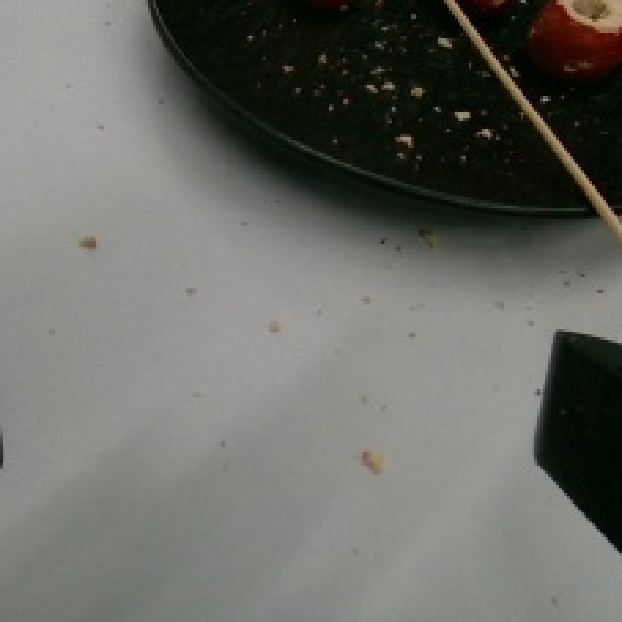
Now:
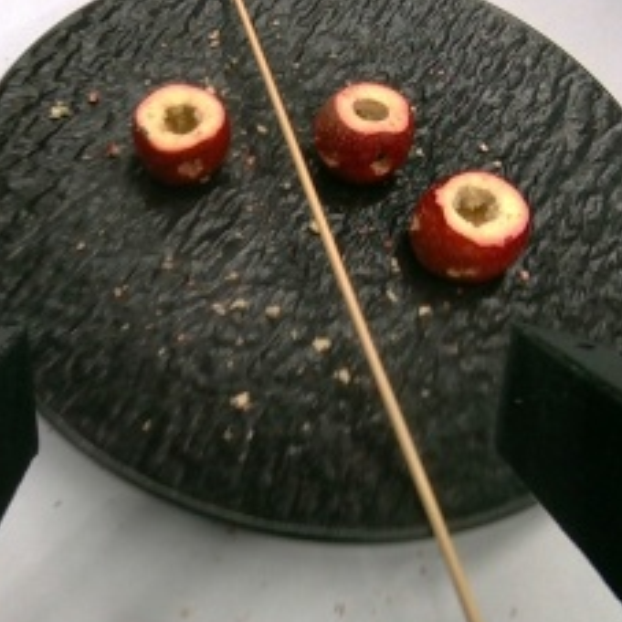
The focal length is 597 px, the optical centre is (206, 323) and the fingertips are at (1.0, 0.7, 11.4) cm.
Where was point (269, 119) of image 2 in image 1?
out of view
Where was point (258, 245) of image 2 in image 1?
[397, 53]
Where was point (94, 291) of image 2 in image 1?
[268, 64]
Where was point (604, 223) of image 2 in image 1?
out of view
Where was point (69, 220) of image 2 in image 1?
[238, 20]
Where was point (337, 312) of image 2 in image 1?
[471, 98]
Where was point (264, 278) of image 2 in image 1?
[405, 74]
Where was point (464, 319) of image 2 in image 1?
[580, 106]
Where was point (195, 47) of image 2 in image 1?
out of view
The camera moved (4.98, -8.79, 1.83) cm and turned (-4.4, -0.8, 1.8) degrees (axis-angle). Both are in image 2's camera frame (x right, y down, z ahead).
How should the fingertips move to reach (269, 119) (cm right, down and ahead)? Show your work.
In image 1: out of view, so can't triangulate
Estimated depth: about 20.2 cm
Right of the camera = (x - centre x) * depth / focal length = (269 - 206) * 20.2 / 597 = 2.1 cm
Down from the camera = (y - centre y) * depth / focal length = (119 - 323) * 20.2 / 597 = -6.9 cm
Offset = (right, down, depth) - fingertips = (2.1, -6.9, 20.2) - (1.0, 0.7, 11.4) = (1.1, -7.6, 8.8) cm
Between the fingers? no
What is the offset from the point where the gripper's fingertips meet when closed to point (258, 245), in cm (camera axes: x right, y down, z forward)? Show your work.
In image 1: (397, 53)
Lens distortion: small
Without the rotation = (397, 53) rotated by (4.4, 0.8, -1.8) degrees = (404, -12)
Parallax in y = -12 - 245 = -257 px
Pixels from centre = -12 - 323 = -335 px
Depth = (focal length * move down - pixels from centre * move ahead) / parallax = (597 * (-8.79) - (-335) * 1.83) / (-257) = (-5247.63 - (-613.05)) / (-257) = -4634.58 / (-257) = 18.0 cm
Right of the camera = (x - centre x) * depth / focal length = (258 - 206) * 18.0 / 597 = 1.6 cm
Down from the camera = (y - centre y) * depth / focal length = (245 - 323) * 18.0 / 597 = -2.4 cm
Offset = (right, down, depth) - fingertips = (1.6, -2.4, 18.0) - (1.0, 0.7, 11.4) = (0.6, -3.1, 6.6) cm
Between the fingers? no
